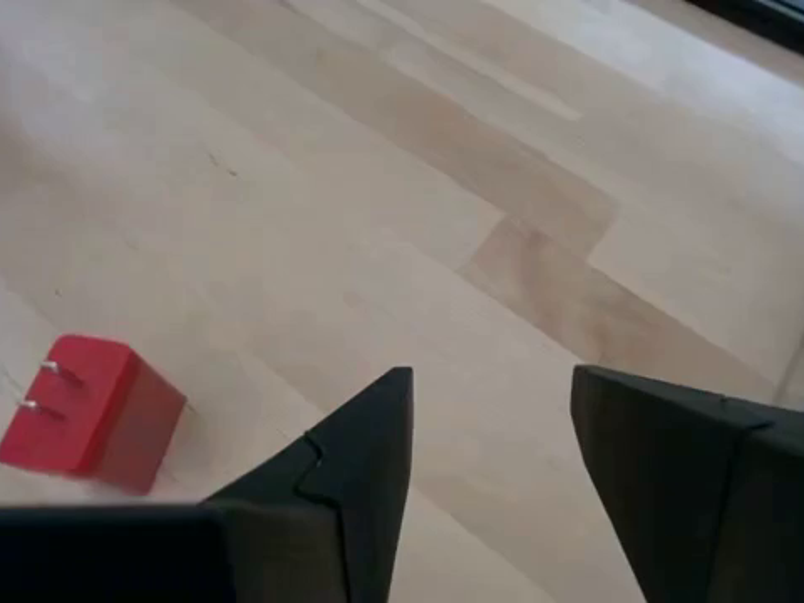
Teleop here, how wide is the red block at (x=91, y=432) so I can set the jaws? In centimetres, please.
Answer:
5.6
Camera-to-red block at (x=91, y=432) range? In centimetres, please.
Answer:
17.9
